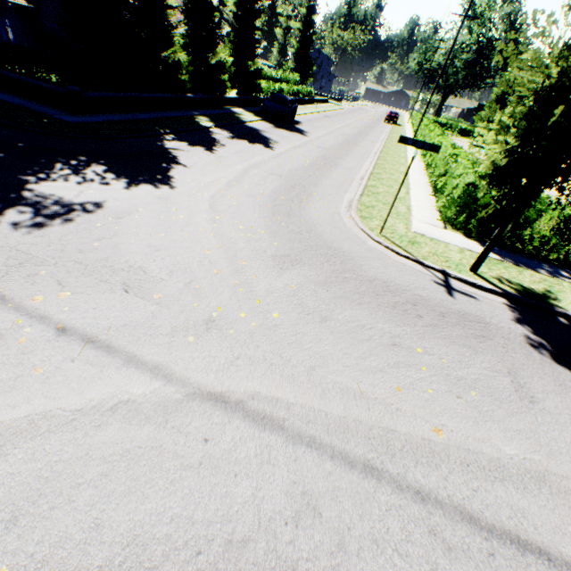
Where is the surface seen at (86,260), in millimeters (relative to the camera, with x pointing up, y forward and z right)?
(440, 4941, -3451)

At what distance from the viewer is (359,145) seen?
21.0 m

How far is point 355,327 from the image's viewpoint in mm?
4914

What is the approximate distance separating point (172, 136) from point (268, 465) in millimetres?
13693

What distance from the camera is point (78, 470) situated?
2.61 m

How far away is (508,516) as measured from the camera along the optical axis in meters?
3.04

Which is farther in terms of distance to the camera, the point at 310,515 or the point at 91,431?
the point at 91,431

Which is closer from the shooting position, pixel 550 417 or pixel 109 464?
pixel 109 464

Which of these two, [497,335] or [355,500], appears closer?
[355,500]

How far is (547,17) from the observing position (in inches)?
188

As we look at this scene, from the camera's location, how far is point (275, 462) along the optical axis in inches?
117

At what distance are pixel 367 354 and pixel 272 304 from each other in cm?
175

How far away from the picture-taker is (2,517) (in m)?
2.28

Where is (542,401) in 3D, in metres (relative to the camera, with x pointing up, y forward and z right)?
(-1.81, 4.44, 3.99)

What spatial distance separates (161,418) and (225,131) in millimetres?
16134

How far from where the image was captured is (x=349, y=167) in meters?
14.8

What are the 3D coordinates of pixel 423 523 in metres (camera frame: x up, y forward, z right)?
(-2.35, 2.82, 1.36)

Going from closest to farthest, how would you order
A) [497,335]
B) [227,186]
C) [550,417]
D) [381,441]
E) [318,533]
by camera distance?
[318,533] → [381,441] → [550,417] → [497,335] → [227,186]

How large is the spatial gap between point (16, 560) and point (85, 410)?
45.6 inches

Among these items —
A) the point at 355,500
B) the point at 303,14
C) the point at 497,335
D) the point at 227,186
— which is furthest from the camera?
the point at 303,14

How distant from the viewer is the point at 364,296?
18.7 ft

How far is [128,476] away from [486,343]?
5918mm

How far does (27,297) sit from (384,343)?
5410mm
